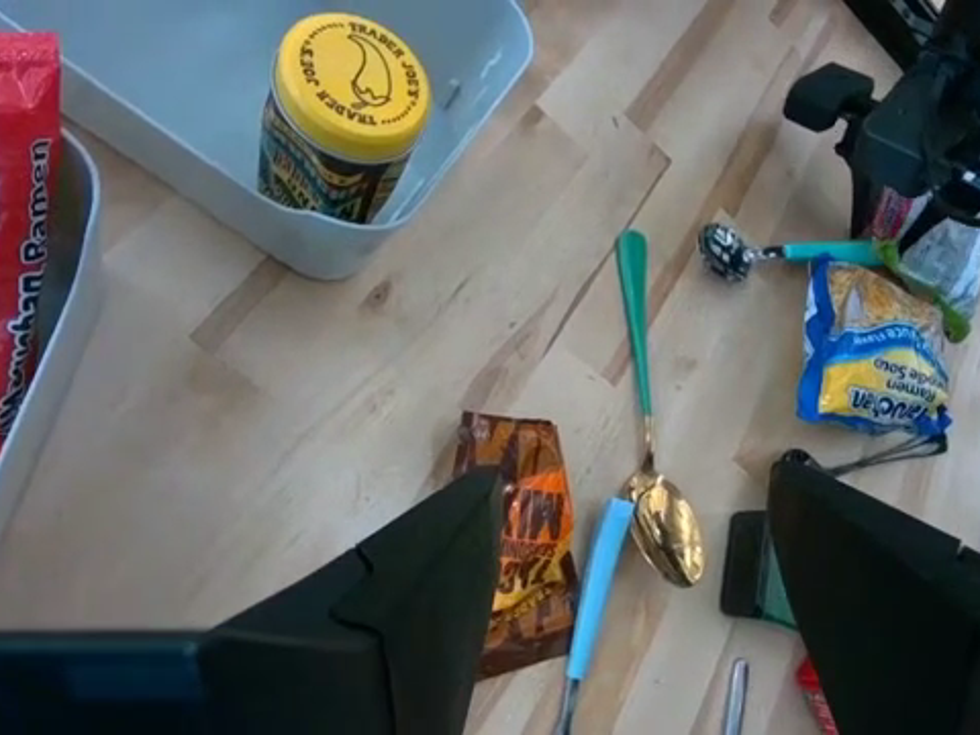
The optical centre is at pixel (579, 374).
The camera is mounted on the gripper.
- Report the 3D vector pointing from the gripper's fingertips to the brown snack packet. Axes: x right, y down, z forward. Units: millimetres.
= (-39, 13, 181)
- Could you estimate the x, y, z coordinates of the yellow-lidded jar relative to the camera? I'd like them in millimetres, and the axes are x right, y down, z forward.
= (-74, -79, 207)
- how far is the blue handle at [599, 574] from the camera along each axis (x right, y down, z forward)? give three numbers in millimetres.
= (10, 99, 325)
